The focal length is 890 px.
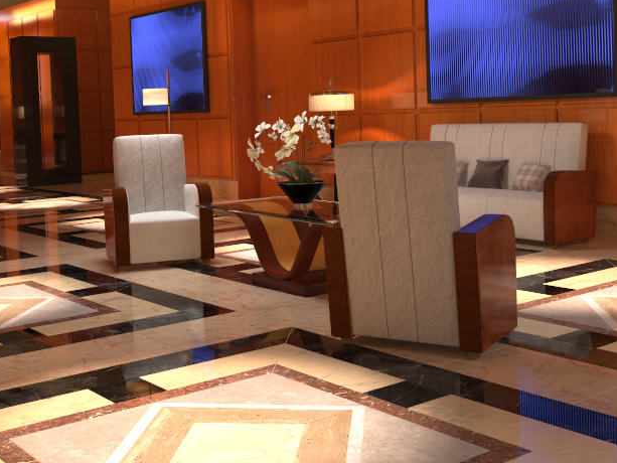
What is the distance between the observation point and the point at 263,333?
455 cm

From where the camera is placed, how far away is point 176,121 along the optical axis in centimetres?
1222

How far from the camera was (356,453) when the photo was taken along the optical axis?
2.98 metres

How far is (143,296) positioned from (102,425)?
2.28m

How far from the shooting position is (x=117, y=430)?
3222 millimetres

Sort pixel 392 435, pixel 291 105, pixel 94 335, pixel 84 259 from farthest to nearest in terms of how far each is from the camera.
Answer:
1. pixel 291 105
2. pixel 84 259
3. pixel 94 335
4. pixel 392 435

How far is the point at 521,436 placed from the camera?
10.2 feet

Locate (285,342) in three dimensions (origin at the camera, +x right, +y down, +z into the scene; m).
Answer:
(-0.11, 0.53, 4.37)

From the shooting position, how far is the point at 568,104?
7471mm

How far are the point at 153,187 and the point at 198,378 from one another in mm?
3229

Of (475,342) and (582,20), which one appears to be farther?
(582,20)

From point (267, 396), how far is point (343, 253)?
87cm

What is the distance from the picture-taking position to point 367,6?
9088 millimetres

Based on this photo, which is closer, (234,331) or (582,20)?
(234,331)

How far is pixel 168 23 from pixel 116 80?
6.09 ft

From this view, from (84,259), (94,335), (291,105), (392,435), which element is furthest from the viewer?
(291,105)

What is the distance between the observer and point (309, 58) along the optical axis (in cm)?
1046

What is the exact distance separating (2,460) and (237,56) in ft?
28.5

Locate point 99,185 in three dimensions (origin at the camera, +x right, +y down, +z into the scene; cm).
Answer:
(-342, -74, 1439)

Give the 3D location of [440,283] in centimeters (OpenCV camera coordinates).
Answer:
(57, 22, 398)

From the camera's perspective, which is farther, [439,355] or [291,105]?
[291,105]

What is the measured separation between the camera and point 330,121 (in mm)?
8821

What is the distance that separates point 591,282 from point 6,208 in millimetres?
7812
